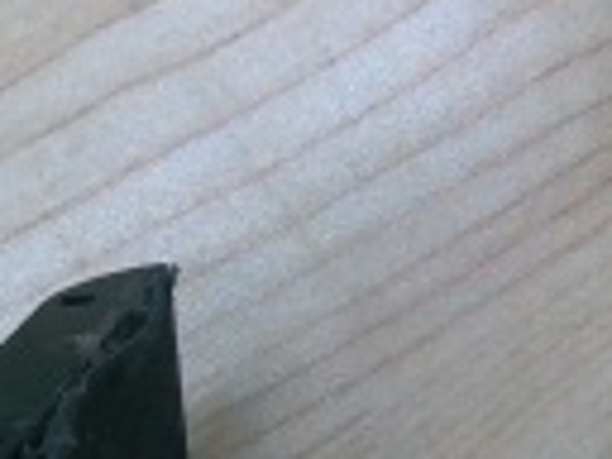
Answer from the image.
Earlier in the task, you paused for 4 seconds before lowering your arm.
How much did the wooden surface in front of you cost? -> I can't tell what it cost from the photo.
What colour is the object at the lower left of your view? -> It is a very dark colour, close to black.
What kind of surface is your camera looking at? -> It is looking at a light surface with a wood grain pattern.
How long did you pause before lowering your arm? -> I paused for 4 seconds.
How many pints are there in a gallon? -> 8 pints
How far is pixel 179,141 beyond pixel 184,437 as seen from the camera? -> Just about 0.9 inches.
